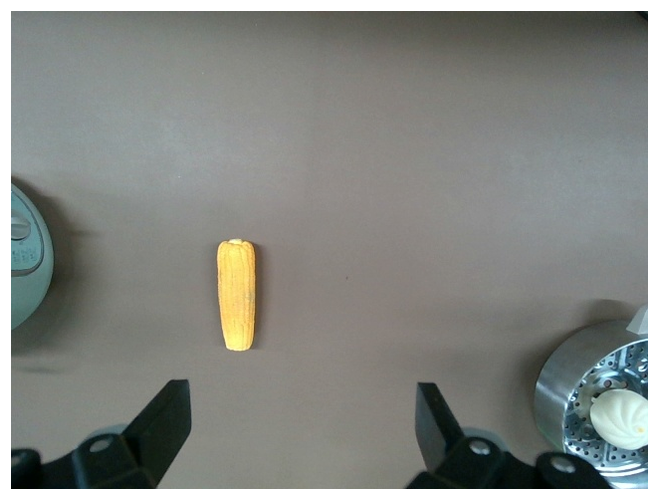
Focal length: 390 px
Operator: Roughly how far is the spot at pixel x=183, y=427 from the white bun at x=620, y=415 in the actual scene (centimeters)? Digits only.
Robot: 59.7
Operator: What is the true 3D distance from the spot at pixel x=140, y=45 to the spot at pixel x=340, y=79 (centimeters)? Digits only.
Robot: 28.2
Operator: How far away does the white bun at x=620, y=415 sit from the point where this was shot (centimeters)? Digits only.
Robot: 51.2
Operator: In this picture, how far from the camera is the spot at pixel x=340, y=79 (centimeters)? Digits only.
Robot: 52.5
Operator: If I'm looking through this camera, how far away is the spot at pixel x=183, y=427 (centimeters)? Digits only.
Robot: 14.2
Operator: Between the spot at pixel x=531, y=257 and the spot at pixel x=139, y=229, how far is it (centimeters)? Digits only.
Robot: 56.3
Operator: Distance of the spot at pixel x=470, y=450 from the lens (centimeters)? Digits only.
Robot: 10.3
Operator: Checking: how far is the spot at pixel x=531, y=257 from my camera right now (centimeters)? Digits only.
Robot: 54.2
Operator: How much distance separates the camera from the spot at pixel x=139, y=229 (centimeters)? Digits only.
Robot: 55.8
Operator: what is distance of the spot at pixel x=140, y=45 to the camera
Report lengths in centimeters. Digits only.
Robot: 52.9
